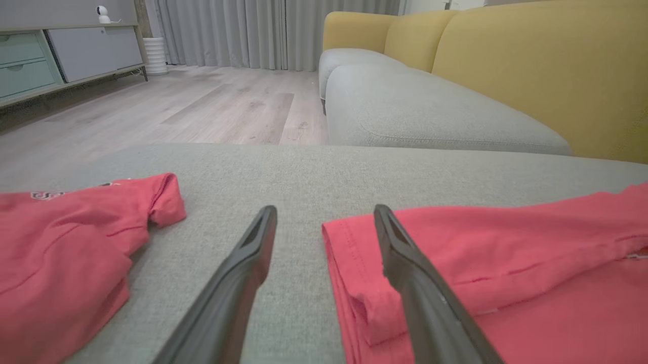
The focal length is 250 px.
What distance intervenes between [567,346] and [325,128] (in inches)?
58.07

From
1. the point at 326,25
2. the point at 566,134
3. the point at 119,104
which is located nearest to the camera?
the point at 566,134

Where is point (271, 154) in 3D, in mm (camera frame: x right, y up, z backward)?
(-73, 54, -342)

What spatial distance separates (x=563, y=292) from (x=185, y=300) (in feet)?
0.811

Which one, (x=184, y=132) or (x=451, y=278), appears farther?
(x=184, y=132)

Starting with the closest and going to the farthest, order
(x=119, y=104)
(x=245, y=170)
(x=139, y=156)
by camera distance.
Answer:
(x=245, y=170), (x=139, y=156), (x=119, y=104)

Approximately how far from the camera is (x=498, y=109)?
0.663 metres

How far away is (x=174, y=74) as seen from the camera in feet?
8.930

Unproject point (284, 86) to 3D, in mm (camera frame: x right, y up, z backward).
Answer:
(-392, 1067, -2448)

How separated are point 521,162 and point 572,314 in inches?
10.47

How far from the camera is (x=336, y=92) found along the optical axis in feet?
3.407

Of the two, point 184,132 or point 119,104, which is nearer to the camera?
point 184,132

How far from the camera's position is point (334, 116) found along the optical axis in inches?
37.01

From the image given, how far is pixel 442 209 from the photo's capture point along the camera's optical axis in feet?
0.648

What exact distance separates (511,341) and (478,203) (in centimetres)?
13.8

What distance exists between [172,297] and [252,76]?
3090 mm

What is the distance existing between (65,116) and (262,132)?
1.294 meters

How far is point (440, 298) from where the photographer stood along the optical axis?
6.5 centimetres

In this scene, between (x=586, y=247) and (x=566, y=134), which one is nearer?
(x=586, y=247)

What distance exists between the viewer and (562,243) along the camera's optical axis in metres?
0.181

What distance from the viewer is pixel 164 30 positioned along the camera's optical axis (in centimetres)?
303.4

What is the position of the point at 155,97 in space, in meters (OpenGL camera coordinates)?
(-1.330, 0.764, -1.909)

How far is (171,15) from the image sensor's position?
2959mm
